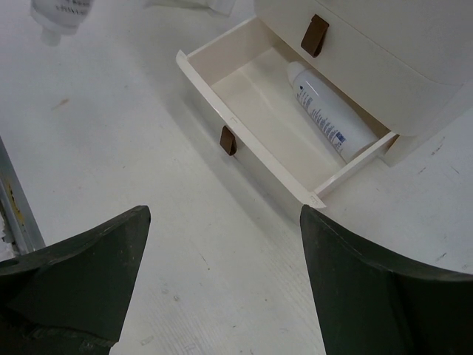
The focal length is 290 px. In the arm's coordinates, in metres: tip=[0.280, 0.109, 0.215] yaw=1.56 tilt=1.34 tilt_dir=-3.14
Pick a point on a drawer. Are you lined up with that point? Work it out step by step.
Drawer: at (255, 100)
Spot straight below the gripper: (245, 272)
Offset right in the image ~ 0.017 m
Offset up in the image ~ 0.239 m
Image right, in the arm's axes = (cos(yaw), sin(yaw)) = (cos(1.56), sin(1.56)) = (0.011, 1.000)
Image up, in the arm's axes = (-sin(yaw), cos(yaw)) = (-1.000, 0.011)
Move = offset right * image right + offset up * image up = 0.017 * (0.011, 1.000) + 0.239 * (-1.000, 0.011) = (-0.239, 0.020) m
New position = tip + move = (0.280, 0.109) + (-0.239, 0.020) = (0.041, 0.129) m
Distance to move = sqrt((-0.239)**2 + 0.020**2) = 0.240 m
Lined up (within 0.02 m)? 0.240 >= 0.02, so no
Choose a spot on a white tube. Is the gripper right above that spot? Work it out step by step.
White tube: at (332, 111)
Spot straight below the gripper: (245, 272)
Offset right in the image ~ 0.113 m
Offset up in the image ~ 0.183 m
Image right, in the arm's axes = (cos(yaw), sin(yaw)) = (cos(1.56), sin(1.56)) = (0.011, 1.000)
Image up, in the arm's axes = (-sin(yaw), cos(yaw)) = (-1.000, 0.011)
Move = offset right * image right + offset up * image up = 0.113 * (0.011, 1.000) + 0.183 * (-1.000, 0.011) = (-0.182, 0.115) m
New position = tip + move = (0.280, 0.109) + (-0.182, 0.115) = (0.098, 0.224) m
Distance to move = sqrt((-0.182)**2 + 0.115**2) = 0.215 m
Lined up (within 0.02 m)? 0.215 >= 0.02, so no
